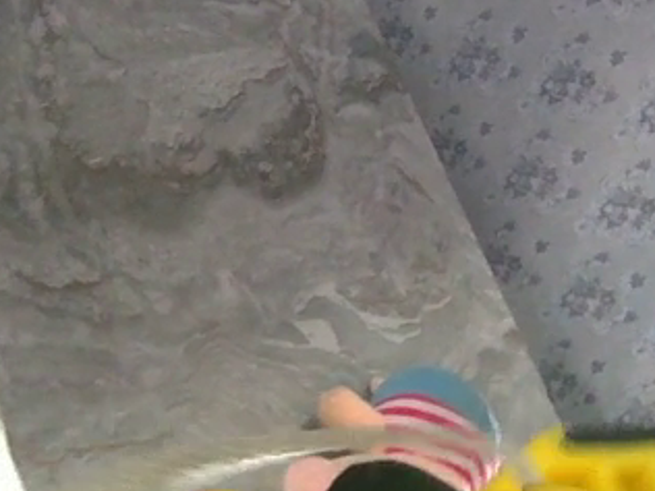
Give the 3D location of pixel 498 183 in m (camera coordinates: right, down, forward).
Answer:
(0.154, -0.056, 0.723)

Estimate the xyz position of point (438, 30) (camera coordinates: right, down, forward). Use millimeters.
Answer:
(100, -194, 724)

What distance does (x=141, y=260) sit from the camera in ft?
1.31

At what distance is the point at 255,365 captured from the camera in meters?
0.43

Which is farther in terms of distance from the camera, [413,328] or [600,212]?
[600,212]

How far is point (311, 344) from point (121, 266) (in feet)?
0.42

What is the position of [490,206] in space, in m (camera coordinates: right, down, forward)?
(0.148, -0.036, 0.731)

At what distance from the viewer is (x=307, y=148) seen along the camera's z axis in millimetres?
534

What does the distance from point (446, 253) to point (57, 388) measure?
0.34 meters

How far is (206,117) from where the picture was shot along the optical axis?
1.549 feet

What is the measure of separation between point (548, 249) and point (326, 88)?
26.2 cm

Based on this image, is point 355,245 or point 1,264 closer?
point 1,264

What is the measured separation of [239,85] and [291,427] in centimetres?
21.2

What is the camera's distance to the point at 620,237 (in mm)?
672

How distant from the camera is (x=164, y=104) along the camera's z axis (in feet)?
1.48

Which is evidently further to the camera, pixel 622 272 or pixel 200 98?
pixel 622 272

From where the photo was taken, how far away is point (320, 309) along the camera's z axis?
484mm

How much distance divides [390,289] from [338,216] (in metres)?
0.06

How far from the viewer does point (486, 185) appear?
2.394 feet

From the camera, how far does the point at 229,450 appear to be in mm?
397

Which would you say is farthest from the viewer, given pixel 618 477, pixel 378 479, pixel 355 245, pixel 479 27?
pixel 479 27

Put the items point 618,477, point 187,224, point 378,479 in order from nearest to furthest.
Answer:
point 618,477
point 378,479
point 187,224

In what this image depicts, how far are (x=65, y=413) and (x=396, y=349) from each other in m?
0.24
